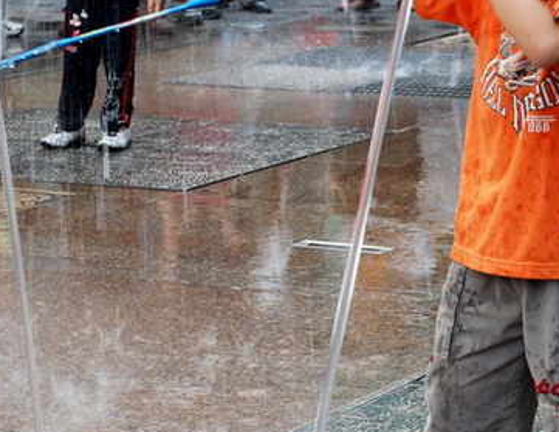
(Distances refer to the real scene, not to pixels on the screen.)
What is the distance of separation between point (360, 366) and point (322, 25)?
469 inches

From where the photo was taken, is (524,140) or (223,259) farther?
(223,259)

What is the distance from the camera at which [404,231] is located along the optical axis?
10362 millimetres

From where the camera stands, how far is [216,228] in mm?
10521

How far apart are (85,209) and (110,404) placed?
3672mm

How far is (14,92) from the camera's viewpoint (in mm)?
15689

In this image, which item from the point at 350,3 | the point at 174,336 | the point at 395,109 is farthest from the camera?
the point at 350,3

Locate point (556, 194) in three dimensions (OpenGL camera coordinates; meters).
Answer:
(0.49, 0.04, -5.23)

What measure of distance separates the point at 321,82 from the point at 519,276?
413 inches

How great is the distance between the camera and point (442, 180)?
11717mm

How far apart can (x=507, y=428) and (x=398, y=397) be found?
1988mm

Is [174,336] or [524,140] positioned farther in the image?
[174,336]

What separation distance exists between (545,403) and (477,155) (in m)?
0.48

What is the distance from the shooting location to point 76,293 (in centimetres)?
924

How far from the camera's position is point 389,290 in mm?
9142

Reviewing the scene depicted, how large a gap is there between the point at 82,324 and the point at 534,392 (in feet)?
10.9

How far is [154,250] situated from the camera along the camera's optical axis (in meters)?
10.1

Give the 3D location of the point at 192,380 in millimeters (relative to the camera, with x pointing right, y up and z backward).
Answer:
(-228, -431, -7782)

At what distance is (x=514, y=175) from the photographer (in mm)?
5269

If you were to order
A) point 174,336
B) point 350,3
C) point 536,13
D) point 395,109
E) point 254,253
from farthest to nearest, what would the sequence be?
point 350,3, point 395,109, point 254,253, point 174,336, point 536,13

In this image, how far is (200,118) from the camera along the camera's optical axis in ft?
46.4

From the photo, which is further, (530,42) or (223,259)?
(223,259)

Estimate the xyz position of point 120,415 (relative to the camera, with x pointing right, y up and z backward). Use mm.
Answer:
(-396, -497, -7371)
